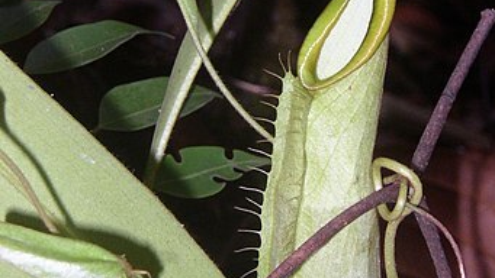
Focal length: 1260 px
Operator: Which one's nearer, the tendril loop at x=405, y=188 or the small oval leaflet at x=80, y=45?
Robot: tendril loop
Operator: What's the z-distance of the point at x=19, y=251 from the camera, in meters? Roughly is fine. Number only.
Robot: 0.24
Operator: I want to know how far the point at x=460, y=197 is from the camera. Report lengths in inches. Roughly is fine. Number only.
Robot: 19
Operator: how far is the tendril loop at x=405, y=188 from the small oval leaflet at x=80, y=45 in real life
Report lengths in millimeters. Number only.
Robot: 115
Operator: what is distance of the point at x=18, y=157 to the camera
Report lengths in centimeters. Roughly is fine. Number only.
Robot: 27
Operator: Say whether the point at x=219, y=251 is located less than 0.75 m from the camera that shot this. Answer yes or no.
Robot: Yes
